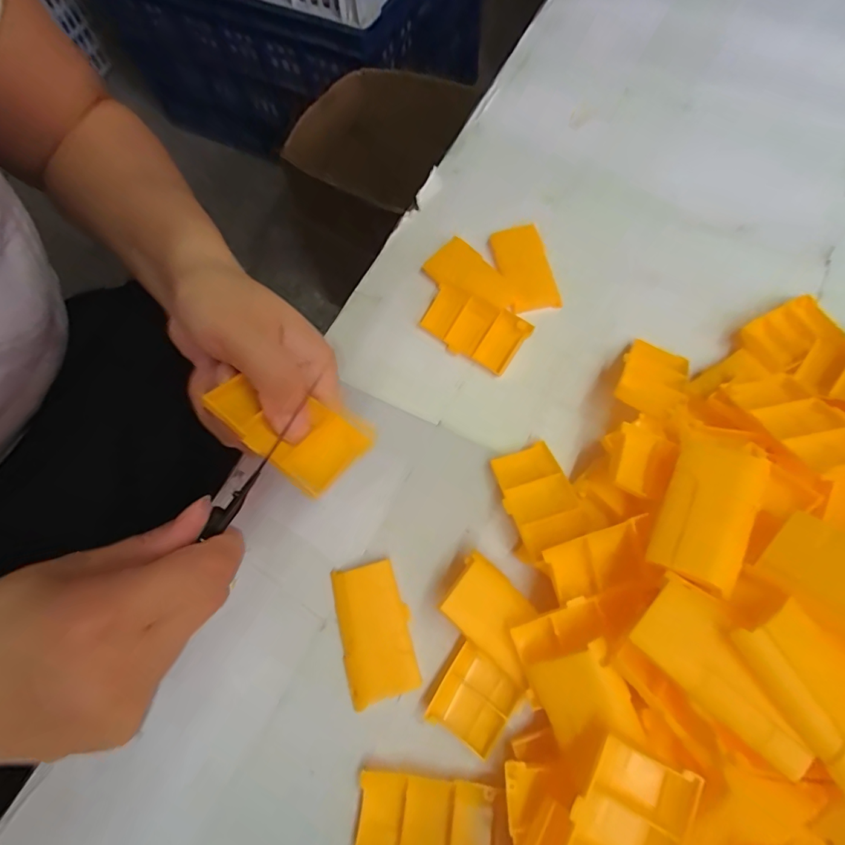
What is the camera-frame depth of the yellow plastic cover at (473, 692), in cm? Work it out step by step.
Edge pixels: (495, 663), (452, 734)
Physical size across the line of sight ≈ 4.0 cm
Size in the image = √((495 − 452)² + (734 − 663)²) = 83 px
Focal length ≈ 460 px
Depth = focal length × physical size / size in the image = 460 × 4.0 / 83 = 22.2 cm
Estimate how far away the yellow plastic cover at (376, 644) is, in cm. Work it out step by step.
Edge pixels: (363, 564), (389, 698)
Physical size across the line of sight ≈ 7.1 cm
Size in the image = √((389 − 363)² + (698 − 564)²) = 136 px
Depth = focal length × physical size / size in the image = 460 × 7.1 / 136 = 24.0 cm
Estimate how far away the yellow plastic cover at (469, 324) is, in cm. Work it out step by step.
Edge pixels: (430, 303), (518, 349)
Physical size across the line of sight ≈ 6.4 cm
Size in the image = √((518 − 430)² + (349 − 303)²) = 99 px
Depth = focal length × physical size / size in the image = 460 × 6.4 / 99 = 29.7 cm
